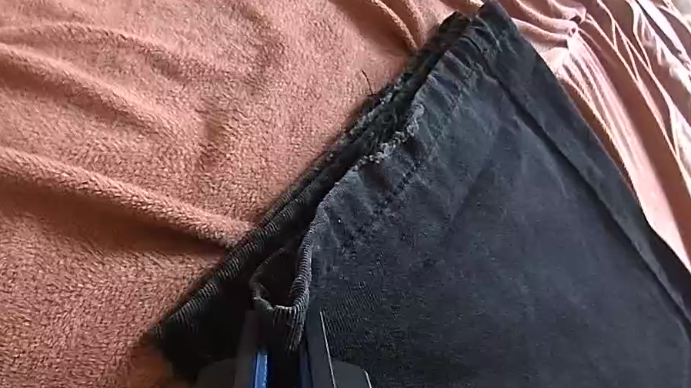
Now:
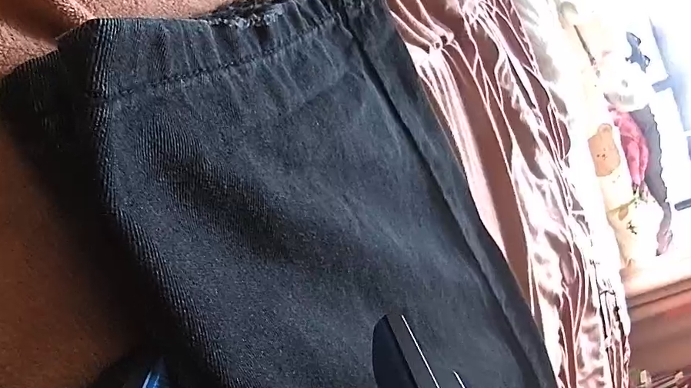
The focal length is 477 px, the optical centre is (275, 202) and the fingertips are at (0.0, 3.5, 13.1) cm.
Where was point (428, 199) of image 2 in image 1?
[601, 226]
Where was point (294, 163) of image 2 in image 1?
[469, 271]
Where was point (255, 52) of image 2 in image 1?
[408, 170]
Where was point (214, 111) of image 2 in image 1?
[373, 270]
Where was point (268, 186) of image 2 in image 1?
[436, 320]
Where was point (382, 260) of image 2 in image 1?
[558, 330]
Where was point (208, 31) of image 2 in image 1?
[355, 184]
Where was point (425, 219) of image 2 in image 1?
[601, 249]
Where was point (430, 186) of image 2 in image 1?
[600, 212]
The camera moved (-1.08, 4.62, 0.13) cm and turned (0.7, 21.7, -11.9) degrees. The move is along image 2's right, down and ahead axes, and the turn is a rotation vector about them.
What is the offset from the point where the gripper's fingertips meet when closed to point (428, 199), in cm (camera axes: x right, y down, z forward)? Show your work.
Same point in image 1: (601, 226)
Lens distortion: too large to triangulate
Estimated depth ≈ 25.5 cm
Right of the camera ≈ 8.5 cm
Down from the camera ≈ -0.2 cm
Offset = (right, down, depth) − fingertips = (8.5, -0.2, 25.5) − (0.0, 3.5, 13.1) = (8.5, -3.7, 12.4) cm
Between the fingers? no
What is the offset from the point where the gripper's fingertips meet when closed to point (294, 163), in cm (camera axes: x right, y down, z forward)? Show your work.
Same point in image 1: (469, 271)
Lens distortion: significant, but it mostly cancels in the depth
With the camera's turn undone = (469, 271) rotated by (-0.7, -21.7, 11.9) degrees = (263, 290)
Disparity in y = 290 − 163 = 127 px
Pixels from centre = 290 − 202 = 88 px
Depth = (focal length × move down − pixels from centre × move ahead) / disparity = (477 × 4.62 − 88 × 0.13) / 127 = (2203.74 − 11.44) / 127 = 2192.3 / 127 = 17.3 cm
Right of the camera = (x − centre x) × depth / focal length = (294 − 275) × 17.3 / 477 = 0.7 cm
Down from the camera = (y − centre y) × depth / focal length = (163 − 202) × 17.3 / 477 = -1.4 cm
Offset = (right, down, depth) − fingertips = (0.7, -1.4, 17.3) − (0.0, 3.5, 13.1) = (0.7, -4.9, 4.2) cm
Between the fingers? no
